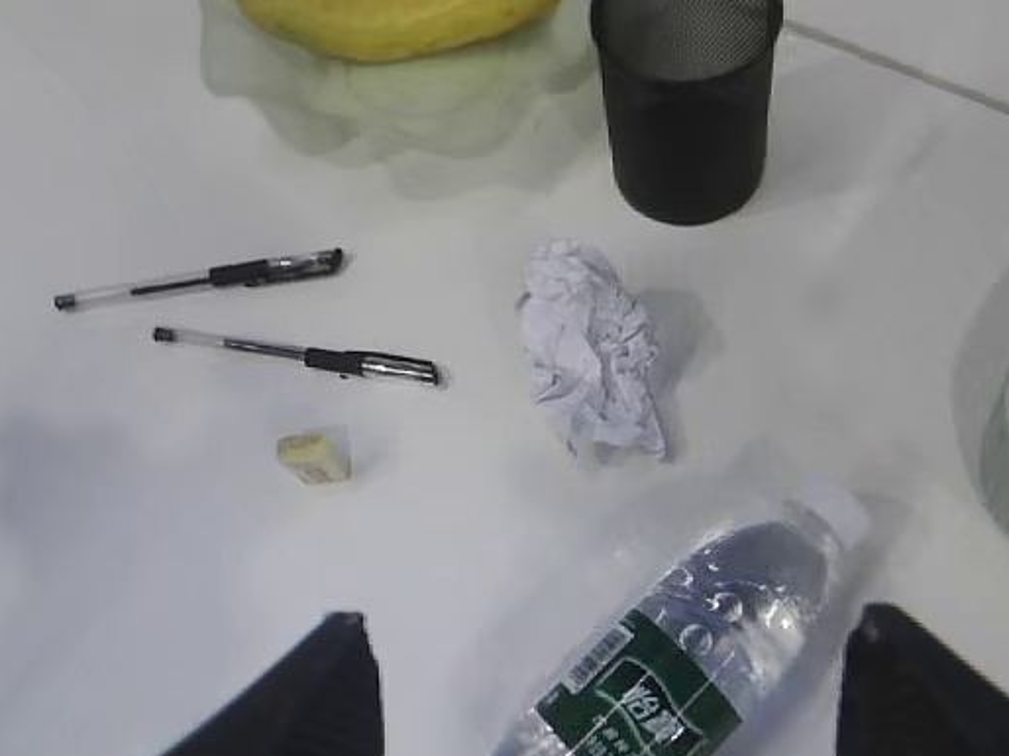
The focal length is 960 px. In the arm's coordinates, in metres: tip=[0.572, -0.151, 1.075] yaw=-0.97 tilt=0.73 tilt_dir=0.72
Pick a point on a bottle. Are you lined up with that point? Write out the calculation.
Bottle: pixel (668, 696)
Where the gripper would land if lowered vertically: (657, 695)
Gap right in the image ~ 0.004 m
Gap up in the image ~ 0.000 m
Image right, in the arm's axes = (cos(yaw), sin(yaw)) = (cos(-0.97), sin(-0.97)) = (0.565, -0.825)
Image up, in the arm's axes = (-sin(yaw), cos(yaw)) = (0.825, 0.565)
Move = gap right * image right + gap up * image up = 0.004 * (0.565, -0.825) + 0.000 * (0.825, 0.565) = (0.002, -0.003) m
Target = tip + move = (0.572, -0.151) + (0.002, -0.003) = (0.574, -0.154) m
Length of the move = sqrt(0.002**2 + (-0.003)**2) = 0.004 m
Lined up (within 0.02 m)? 0.004 < 0.02, so yes
